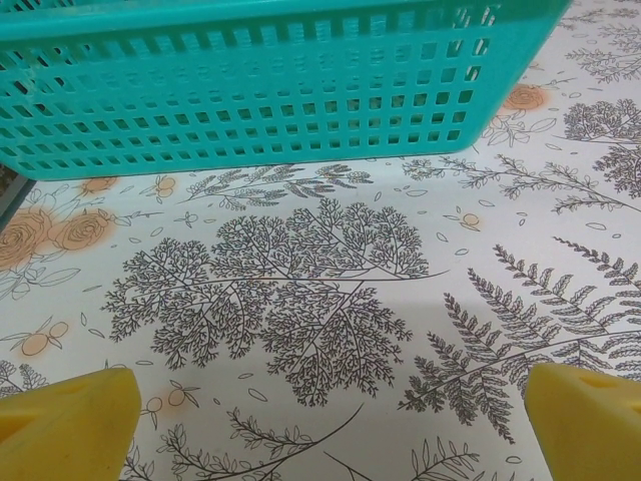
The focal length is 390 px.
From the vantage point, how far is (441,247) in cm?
18.9

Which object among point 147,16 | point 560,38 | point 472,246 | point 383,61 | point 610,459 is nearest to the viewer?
point 610,459

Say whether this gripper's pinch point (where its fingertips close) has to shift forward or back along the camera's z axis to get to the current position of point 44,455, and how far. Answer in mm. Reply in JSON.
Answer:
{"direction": "back", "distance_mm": 29}

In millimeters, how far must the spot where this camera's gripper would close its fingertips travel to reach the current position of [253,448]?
71

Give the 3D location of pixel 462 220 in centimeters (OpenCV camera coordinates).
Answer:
(7.0, -1.0, 19.8)

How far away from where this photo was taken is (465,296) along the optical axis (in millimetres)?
172

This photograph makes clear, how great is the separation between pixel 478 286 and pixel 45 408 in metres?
0.160

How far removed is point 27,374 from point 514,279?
0.220 meters

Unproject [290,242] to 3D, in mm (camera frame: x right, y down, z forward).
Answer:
(-17, 0, 200)

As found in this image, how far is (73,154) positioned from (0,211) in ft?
0.217

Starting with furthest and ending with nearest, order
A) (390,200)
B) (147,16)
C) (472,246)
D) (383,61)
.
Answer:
(390,200), (472,246), (383,61), (147,16)

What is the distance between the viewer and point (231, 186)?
229 mm

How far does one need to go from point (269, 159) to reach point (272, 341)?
0.109 meters

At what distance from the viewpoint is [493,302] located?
0.556 ft

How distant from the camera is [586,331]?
158mm

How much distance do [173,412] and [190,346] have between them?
0.090ft

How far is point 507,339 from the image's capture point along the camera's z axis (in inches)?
6.26

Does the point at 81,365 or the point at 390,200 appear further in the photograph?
the point at 390,200

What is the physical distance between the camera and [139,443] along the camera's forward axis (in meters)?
0.148

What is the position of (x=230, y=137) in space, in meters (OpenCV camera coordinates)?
(-0.050, -0.056, 0.210)

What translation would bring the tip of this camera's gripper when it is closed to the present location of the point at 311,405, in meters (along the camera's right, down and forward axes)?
(-0.006, 0.029, 0.057)

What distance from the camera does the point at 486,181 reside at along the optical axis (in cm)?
21.3

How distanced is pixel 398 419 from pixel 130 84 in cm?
18.1

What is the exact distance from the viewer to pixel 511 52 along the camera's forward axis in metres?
0.165

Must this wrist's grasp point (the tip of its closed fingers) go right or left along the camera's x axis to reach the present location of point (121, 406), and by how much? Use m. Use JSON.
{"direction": "left", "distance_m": 0.048}

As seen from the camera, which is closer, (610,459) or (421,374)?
(610,459)
